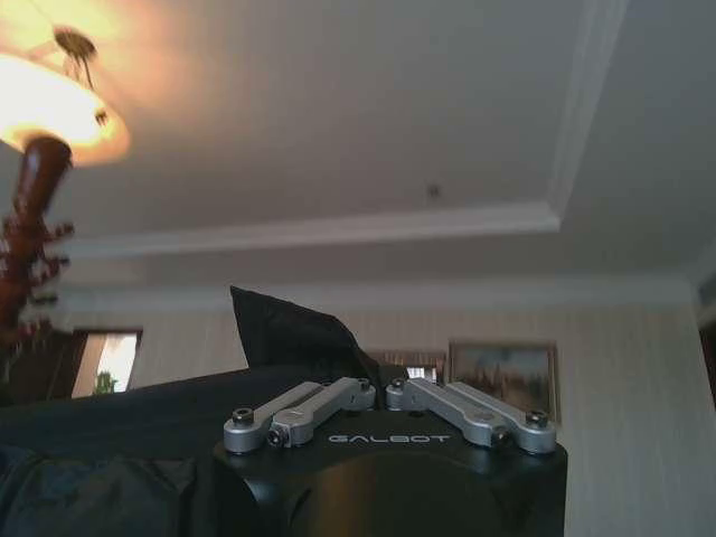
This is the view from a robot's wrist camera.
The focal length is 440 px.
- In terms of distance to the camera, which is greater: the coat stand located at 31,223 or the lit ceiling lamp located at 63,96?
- The lit ceiling lamp
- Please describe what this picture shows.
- The picture shows an upward view of a room from behind a black and silver gripper, with dark fabric beside it, a glowing lamp hanging from a pale ceiling, a reddish-brown wooden object at the left, and a framed picture on the far wall.
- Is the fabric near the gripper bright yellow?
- No, the fabric near the gripper is dark.
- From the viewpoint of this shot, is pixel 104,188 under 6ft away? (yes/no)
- No
